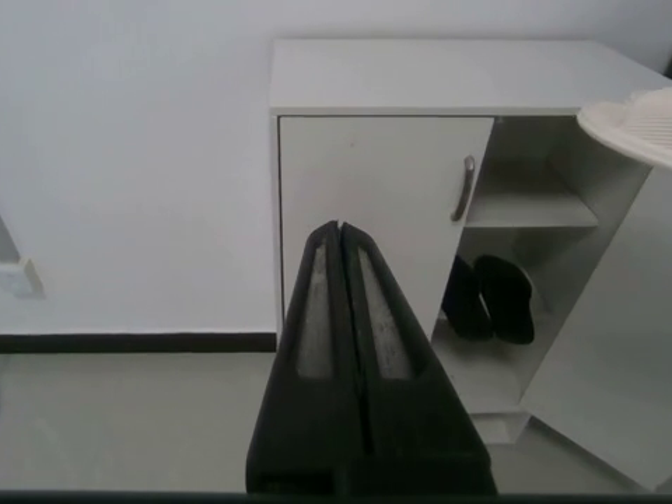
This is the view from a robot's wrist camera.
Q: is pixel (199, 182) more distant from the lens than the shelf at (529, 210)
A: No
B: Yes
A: B
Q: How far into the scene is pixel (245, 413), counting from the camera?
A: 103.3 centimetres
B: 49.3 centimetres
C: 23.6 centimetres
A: A
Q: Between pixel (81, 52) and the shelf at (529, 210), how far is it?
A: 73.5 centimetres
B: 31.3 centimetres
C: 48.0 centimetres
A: A
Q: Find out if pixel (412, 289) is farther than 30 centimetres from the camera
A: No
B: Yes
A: B
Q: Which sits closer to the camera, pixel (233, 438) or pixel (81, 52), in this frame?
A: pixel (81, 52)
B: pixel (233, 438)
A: A
